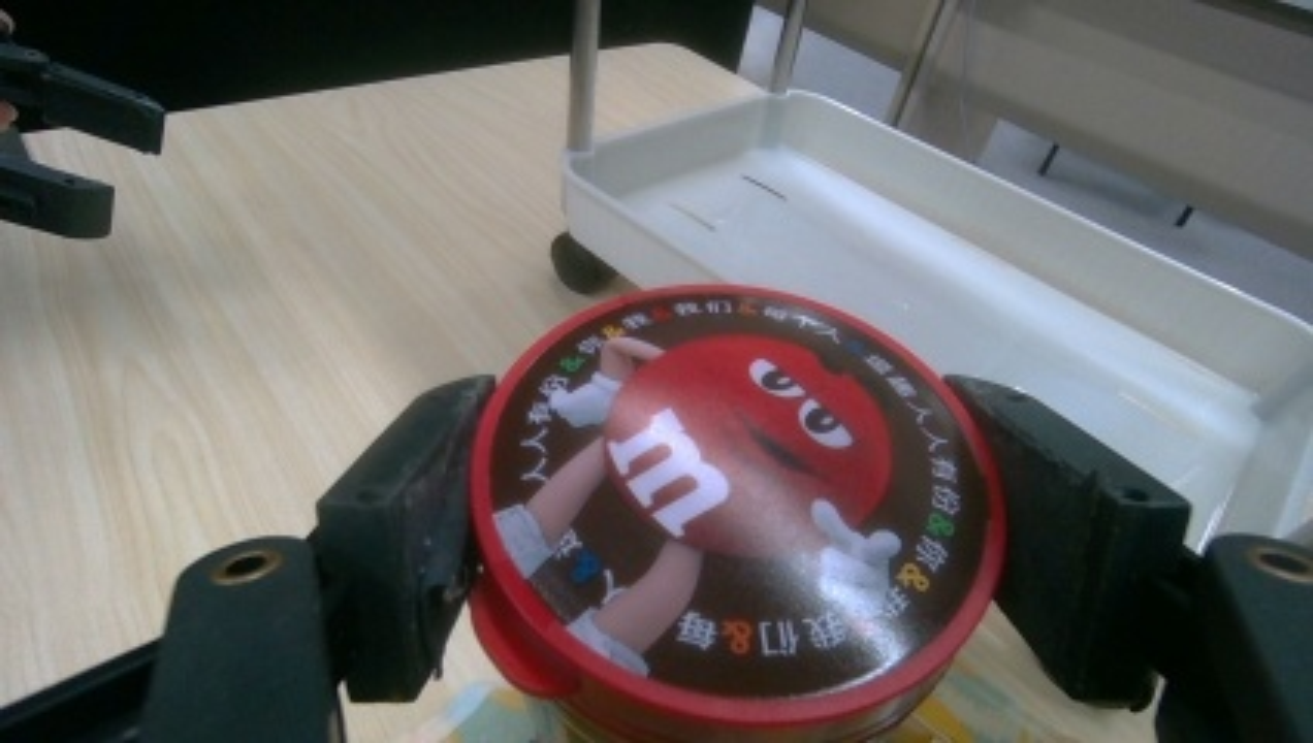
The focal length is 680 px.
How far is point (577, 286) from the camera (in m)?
0.370
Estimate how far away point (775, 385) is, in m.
0.092
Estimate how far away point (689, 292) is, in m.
0.108
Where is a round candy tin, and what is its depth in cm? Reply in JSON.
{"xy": [741, 506], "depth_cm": 7.9}
